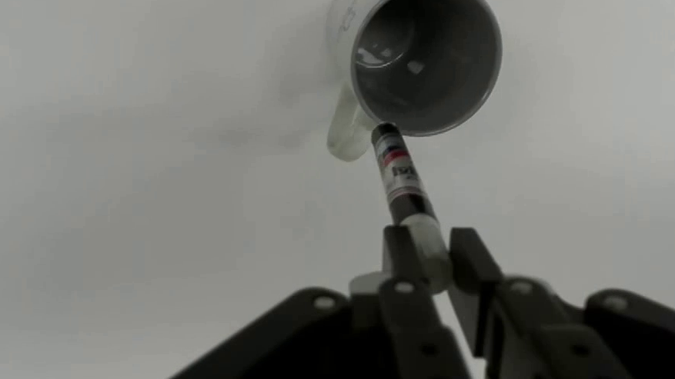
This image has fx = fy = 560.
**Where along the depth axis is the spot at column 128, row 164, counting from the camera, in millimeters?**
Depth: 426 millimeters.

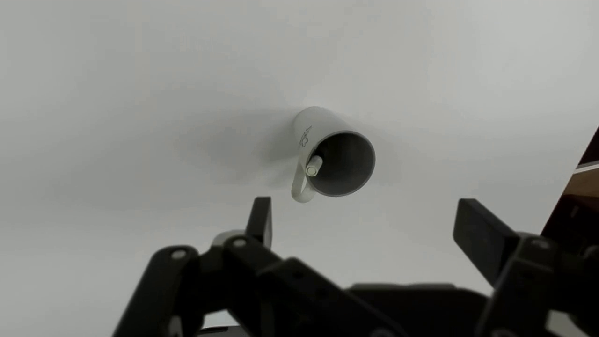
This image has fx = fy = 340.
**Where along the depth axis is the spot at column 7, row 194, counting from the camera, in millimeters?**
Depth: 454 millimeters.

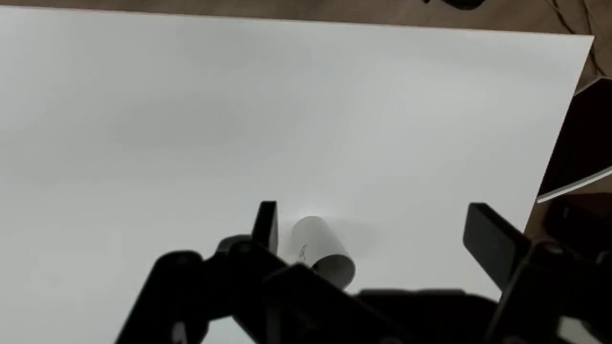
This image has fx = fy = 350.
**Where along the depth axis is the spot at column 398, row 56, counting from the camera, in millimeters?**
Depth: 573 millimeters.

